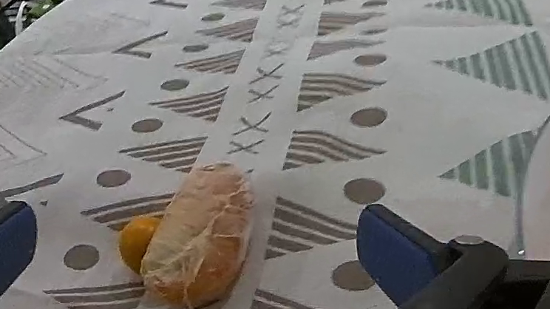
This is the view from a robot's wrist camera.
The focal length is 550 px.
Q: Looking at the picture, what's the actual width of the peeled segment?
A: About 3.8 cm
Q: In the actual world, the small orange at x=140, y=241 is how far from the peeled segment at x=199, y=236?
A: About 2.7 cm
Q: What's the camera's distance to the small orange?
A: About 22.1 cm
